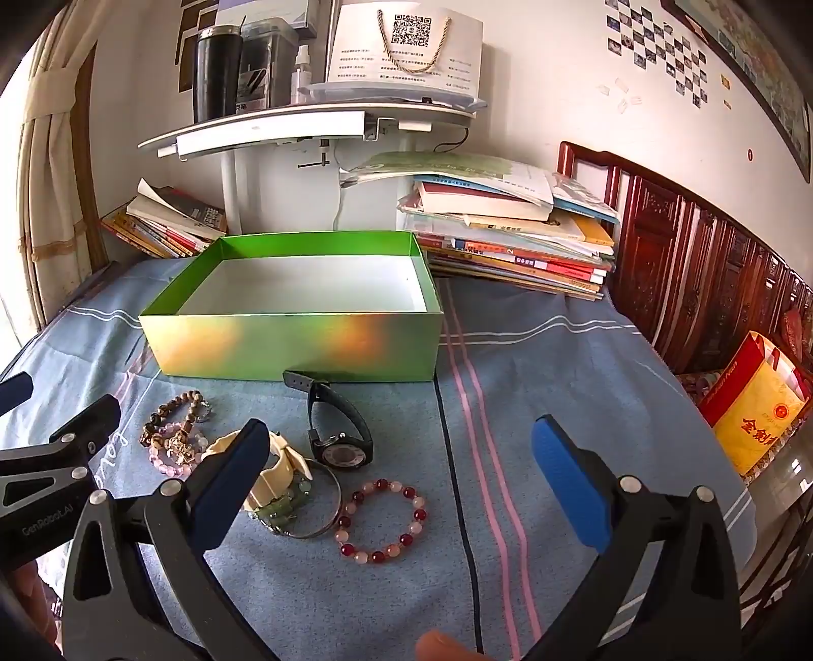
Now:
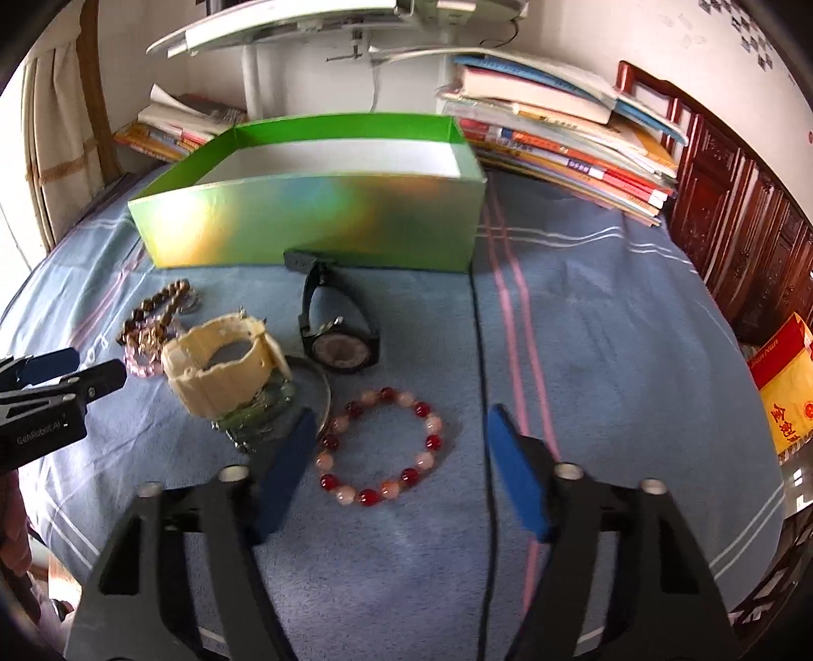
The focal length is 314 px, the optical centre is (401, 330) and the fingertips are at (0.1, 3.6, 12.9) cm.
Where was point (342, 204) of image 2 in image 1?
[330, 336]
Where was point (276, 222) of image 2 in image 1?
[274, 348]
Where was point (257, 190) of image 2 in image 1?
[258, 323]
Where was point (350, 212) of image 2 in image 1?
[336, 343]
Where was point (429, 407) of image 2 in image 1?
[414, 490]
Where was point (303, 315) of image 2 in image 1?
[312, 430]
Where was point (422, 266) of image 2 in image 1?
[396, 379]
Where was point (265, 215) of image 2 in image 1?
[265, 343]
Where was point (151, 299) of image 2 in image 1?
[166, 406]
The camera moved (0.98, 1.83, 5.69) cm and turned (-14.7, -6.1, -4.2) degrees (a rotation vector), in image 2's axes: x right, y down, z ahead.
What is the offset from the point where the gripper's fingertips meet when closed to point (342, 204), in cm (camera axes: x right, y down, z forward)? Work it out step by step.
Match in image 1: (330, 336)
Lens distortion: too large to triangulate
Estimated depth: about 17.8 cm
Right of the camera: about -3.6 cm
Down from the camera: about -7.7 cm
Offset = (right, down, depth) - fingertips = (-3.6, -7.7, 17.8) - (0.1, 3.6, 12.9) = (-3.7, -11.3, 4.9) cm
Between the fingers? no
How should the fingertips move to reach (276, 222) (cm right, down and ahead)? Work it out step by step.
Match in image 1: (274, 348)
Lens distortion: too large to triangulate
Estimated depth: about 18.8 cm
Right of the camera: about -8.4 cm
Down from the camera: about -7.2 cm
Offset = (right, down, depth) - fingertips = (-8.4, -7.2, 18.8) - (0.1, 3.6, 12.9) = (-8.5, -10.8, 5.9) cm
Between the fingers? no
